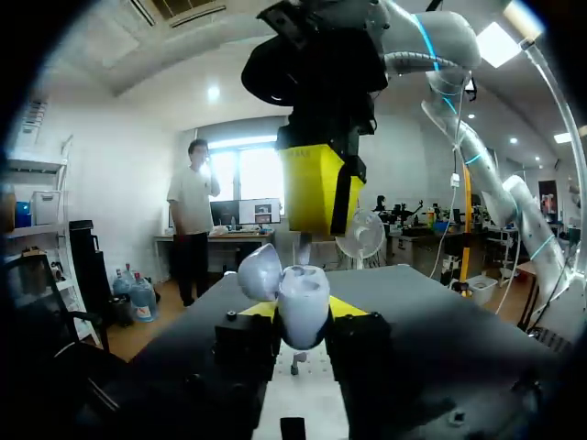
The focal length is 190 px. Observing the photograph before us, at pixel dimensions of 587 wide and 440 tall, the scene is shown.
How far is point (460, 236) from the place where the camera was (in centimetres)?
144.1

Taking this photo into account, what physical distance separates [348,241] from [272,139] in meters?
2.23

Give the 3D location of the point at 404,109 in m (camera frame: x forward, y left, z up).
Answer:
(2.476, -1.720, 1.921)

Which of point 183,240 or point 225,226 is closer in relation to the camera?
point 183,240

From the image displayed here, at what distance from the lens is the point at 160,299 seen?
1.68 m

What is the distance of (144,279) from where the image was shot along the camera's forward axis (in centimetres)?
130.0

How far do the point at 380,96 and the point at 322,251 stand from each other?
2456 millimetres

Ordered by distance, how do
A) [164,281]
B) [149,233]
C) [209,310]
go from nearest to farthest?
[209,310] → [149,233] → [164,281]

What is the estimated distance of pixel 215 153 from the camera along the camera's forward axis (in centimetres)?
289.3

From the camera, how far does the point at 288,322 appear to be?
87 millimetres

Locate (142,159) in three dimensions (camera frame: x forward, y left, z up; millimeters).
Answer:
(1867, 2195, 899)

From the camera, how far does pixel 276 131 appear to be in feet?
9.04

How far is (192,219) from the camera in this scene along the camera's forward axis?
149.6 cm

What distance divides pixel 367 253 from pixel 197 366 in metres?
1.15

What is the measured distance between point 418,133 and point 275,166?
2.48 meters

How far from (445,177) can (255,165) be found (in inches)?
125.63

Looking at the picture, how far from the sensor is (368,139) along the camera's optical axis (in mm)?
2680

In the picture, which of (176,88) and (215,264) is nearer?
(176,88)

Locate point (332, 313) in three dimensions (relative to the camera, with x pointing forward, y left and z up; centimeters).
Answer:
(9.0, -1.5, -4.5)

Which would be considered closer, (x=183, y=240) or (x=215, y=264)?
(x=183, y=240)

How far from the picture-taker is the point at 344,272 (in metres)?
0.65

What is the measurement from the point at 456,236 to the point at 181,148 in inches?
161.30

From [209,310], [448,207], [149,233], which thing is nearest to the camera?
[209,310]
